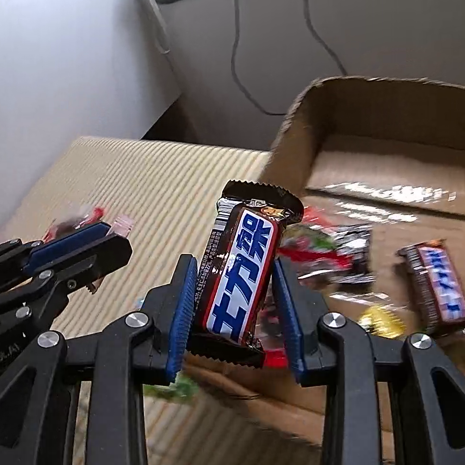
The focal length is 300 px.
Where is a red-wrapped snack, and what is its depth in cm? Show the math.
Pixel: (254, 214)
Opposite edges: (202, 261), (269, 278)
Size in the image = √((269 - 202)² + (278 - 261)²) = 69 px
Physical size ≈ 2.7 cm
Distance from the camera = focal length × physical size / size in the image = 300 × 2.7 / 69 = 11.7 cm
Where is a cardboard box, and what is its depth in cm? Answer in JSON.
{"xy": [420, 158], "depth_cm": 22.5}
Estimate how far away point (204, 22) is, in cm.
52.9
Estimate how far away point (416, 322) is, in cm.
14.4
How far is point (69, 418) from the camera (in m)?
0.05
